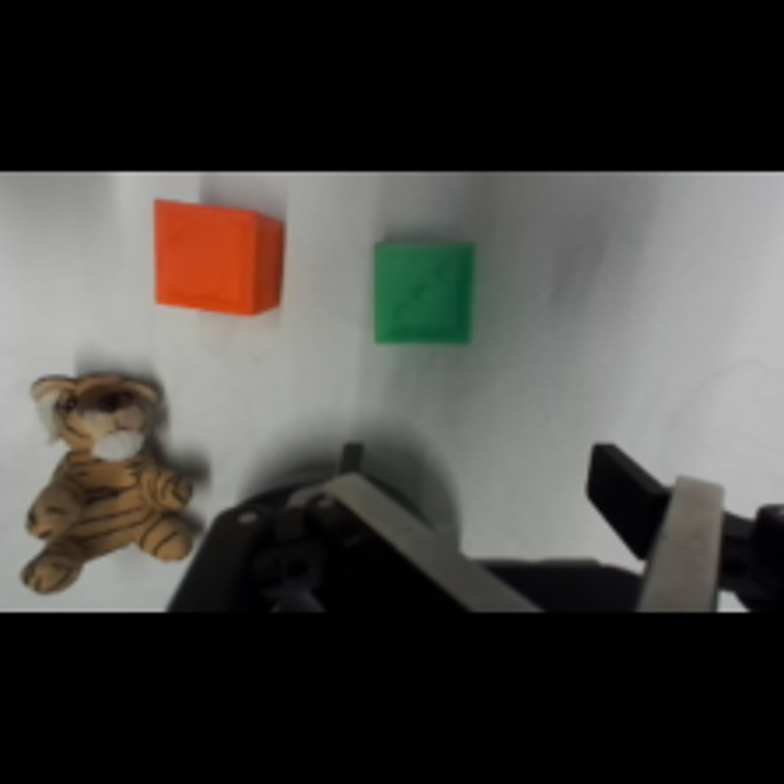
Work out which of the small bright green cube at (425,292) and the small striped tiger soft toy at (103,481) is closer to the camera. the small bright green cube
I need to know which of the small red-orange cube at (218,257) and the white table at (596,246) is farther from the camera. the white table
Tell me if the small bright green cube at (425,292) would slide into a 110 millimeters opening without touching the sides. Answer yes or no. yes
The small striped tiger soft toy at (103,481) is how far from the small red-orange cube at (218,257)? 0.165 meters
